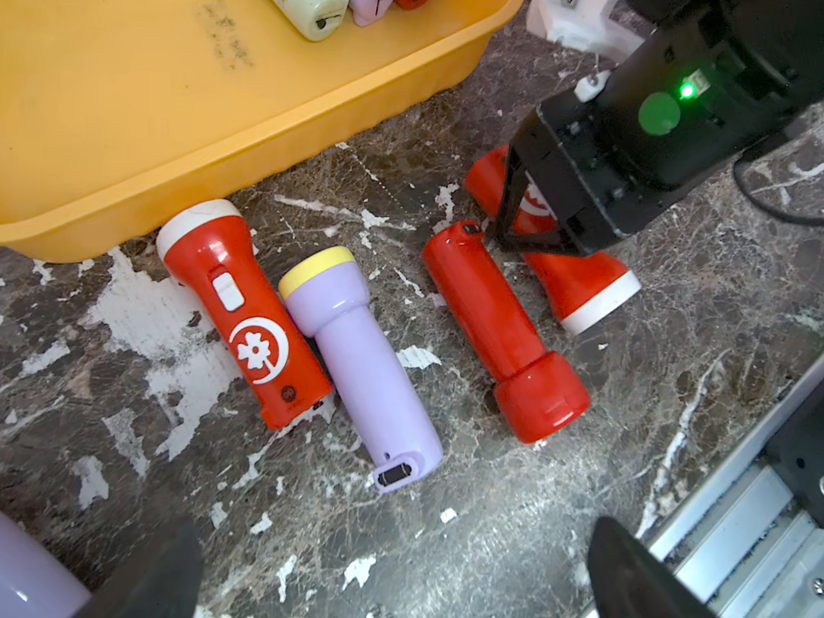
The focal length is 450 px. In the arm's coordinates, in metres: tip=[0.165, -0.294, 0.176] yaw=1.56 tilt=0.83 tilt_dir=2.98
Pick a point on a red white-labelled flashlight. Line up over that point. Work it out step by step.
Red white-labelled flashlight: at (243, 320)
Going straight down, the gripper lands at: (348, 488)
Error right in the image ≈ -0.058 m
Error up in the image ≈ 0.076 m
Image right, in the arm's axes = (cos(yaw), sin(yaw)) = (cos(1.56), sin(1.56)) = (0.011, 1.000)
Image up, in the arm's axes = (-sin(yaw), cos(yaw)) = (-1.000, 0.011)
Move = error right × image right + error up × image up = -0.058 × (0.011, 1.000) + 0.076 × (-1.000, 0.011) = (-0.077, -0.057) m
Goal = tip + move = (0.165, -0.294) + (-0.077, -0.057) = (0.088, -0.351) m
Length of the move = √((-0.077)² + (-0.057)²) = 0.096 m
Already lined up (within 0.02 m)? 0.096 ≥ 0.02, so no
